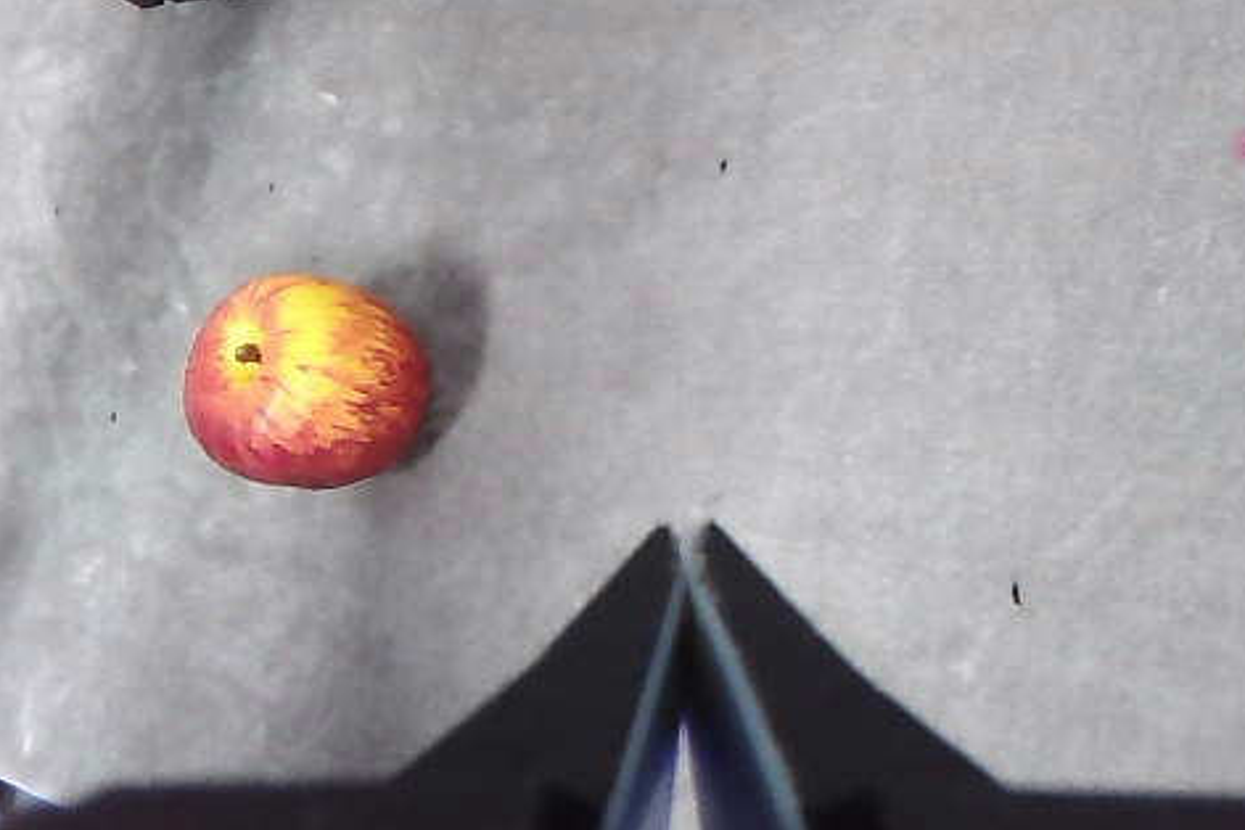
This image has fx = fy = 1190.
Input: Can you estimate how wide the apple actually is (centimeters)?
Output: 8.1 cm
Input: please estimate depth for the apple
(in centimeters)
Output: 38.1 cm
